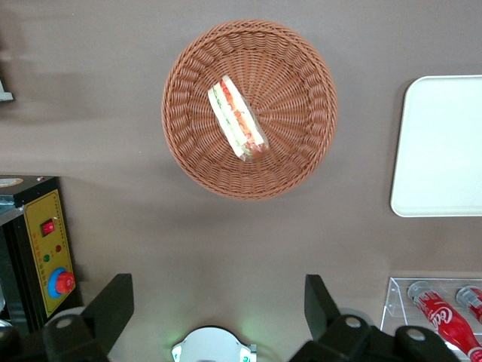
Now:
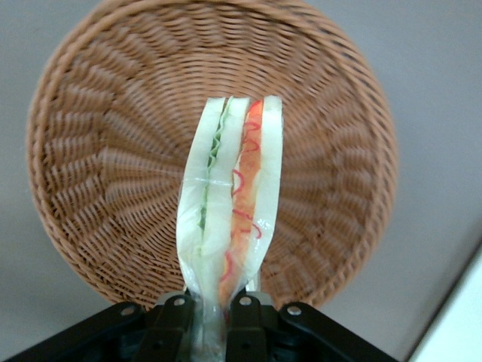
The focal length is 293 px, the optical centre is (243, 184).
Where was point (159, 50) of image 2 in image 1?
[205, 64]
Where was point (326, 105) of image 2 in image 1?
[291, 60]
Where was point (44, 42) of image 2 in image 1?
[150, 81]
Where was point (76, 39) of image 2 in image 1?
[174, 71]
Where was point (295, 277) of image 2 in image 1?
[306, 152]
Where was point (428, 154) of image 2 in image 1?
[353, 66]
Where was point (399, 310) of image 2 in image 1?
[374, 159]
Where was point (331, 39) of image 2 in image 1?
[280, 31]
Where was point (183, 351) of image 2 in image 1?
on the gripper
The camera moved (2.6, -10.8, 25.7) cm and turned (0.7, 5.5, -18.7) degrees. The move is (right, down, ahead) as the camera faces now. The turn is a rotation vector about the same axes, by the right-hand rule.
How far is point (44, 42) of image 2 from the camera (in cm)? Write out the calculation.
Same point in image 1: (150, 81)
Lens distortion: small
With the camera's turn undone = (150, 81) rotated by (-0.7, -5.5, 18.7) degrees = (158, 52)
Parallax in x = 158 - 44 = 114 px
Pixels from centre = 158 - 243 = -85 px
Depth = (focal length * move right - pixels from centre * move ahead) / parallax = (293 * 2.6 - (-85) * 25.7) / 114 = (761.8 - (-2184.5)) / 114 = 2946.3 / 114 = 25.8 cm
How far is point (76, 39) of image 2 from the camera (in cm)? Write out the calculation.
Same point in image 1: (174, 71)
Lens distortion: small
With the camera's turn undone = (174, 71) rotated by (-0.7, -5.5, 18.7) degrees = (185, 52)
Parallax in x = 185 - 76 = 109 px
Pixels from centre = 185 - 243 = -58 px
Depth = (focal length * move right - pixels from centre * move ahead) / parallax = (293 * 2.6 - (-58) * 25.7) / 109 = (761.8 - (-1490.6)) / 109 = 2252.4 / 109 = 20.7 cm
